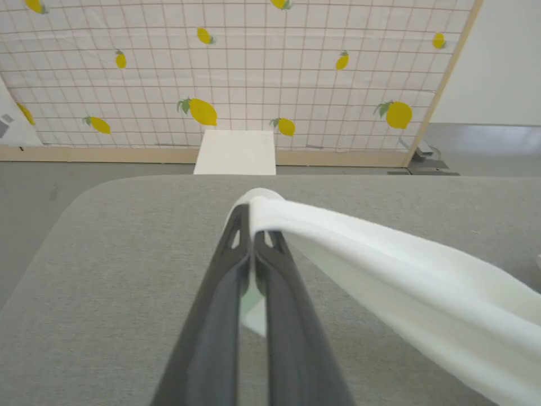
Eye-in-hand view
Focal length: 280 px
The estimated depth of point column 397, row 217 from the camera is 34.5 cm.
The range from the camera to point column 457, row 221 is 34.5 cm.
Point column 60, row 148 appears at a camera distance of 88.4 cm.
